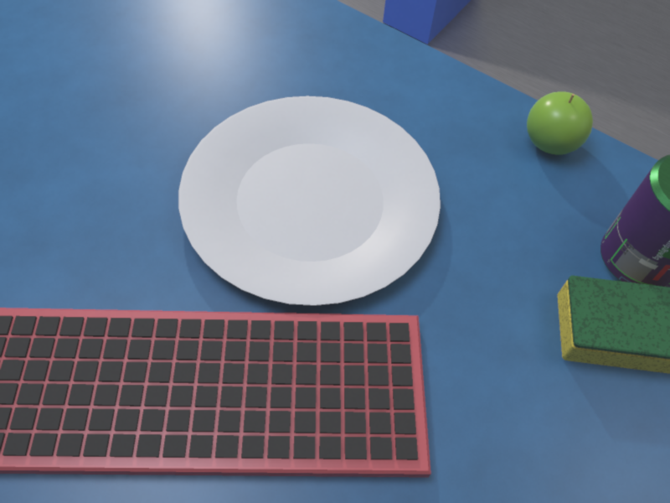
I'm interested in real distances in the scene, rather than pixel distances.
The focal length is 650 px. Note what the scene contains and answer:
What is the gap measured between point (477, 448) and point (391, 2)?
4.583 feet

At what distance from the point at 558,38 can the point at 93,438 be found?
1.621m

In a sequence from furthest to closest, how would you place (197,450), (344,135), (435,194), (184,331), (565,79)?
(565,79) > (344,135) > (435,194) > (184,331) > (197,450)

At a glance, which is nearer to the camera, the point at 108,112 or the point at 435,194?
the point at 435,194

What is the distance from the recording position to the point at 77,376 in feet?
1.639

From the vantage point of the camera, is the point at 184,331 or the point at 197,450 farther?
the point at 184,331

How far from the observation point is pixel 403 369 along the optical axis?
51.5cm

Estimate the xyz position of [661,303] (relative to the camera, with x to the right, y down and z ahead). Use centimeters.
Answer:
(27.2, 4.3, 53.9)

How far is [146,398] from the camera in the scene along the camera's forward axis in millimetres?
493

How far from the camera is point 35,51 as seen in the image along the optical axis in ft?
2.342

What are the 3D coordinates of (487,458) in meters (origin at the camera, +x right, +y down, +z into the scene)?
(0.117, 0.158, 0.497)

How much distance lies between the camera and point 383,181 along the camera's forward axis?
0.631m

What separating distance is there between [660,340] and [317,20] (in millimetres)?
506

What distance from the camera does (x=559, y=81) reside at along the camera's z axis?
1.630m

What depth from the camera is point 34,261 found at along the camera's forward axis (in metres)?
0.572

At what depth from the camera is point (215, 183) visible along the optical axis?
2.013 feet

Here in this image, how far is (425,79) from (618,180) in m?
0.230
